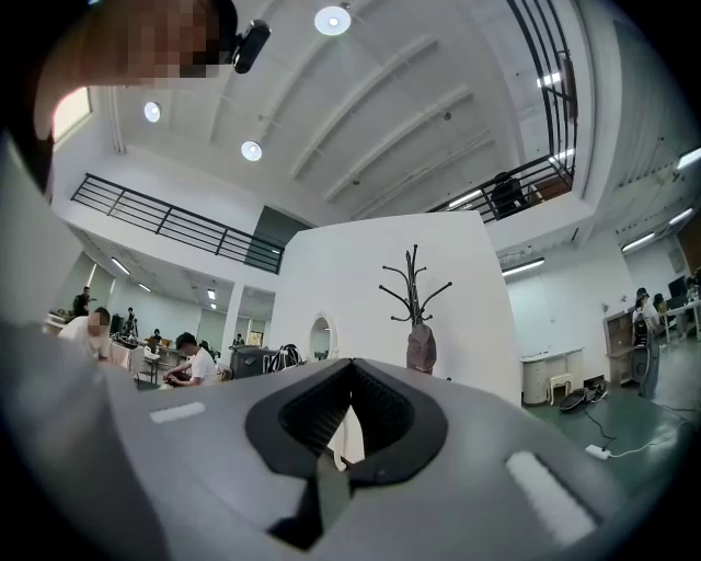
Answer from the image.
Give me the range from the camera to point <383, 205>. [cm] Its depth is about 591.5 cm.
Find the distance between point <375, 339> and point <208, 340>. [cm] I get 775.9 cm.
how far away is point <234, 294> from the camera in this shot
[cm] 321.4 cm or so.
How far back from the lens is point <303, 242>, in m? Roughly 3.294 m.
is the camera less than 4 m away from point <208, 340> No.
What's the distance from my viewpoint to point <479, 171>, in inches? Somewhere near 156.4 in.
